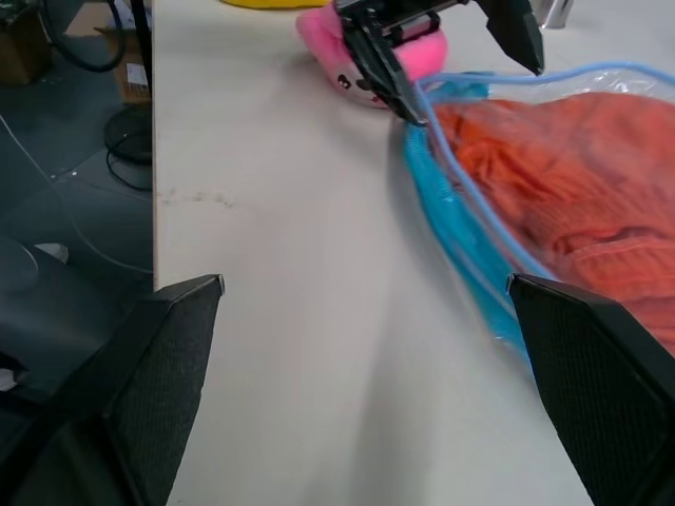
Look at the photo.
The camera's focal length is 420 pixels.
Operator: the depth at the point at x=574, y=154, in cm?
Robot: Its depth is about 22.9 cm.
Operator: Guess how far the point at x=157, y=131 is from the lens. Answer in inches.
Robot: Depth: 10.6 in.
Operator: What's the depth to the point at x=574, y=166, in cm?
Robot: Approximately 22.1 cm.
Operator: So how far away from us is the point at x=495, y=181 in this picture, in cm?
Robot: The depth is 21.6 cm.
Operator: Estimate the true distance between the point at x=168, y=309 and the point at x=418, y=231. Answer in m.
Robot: My estimate is 0.176 m.
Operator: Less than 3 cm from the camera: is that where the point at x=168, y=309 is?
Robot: no
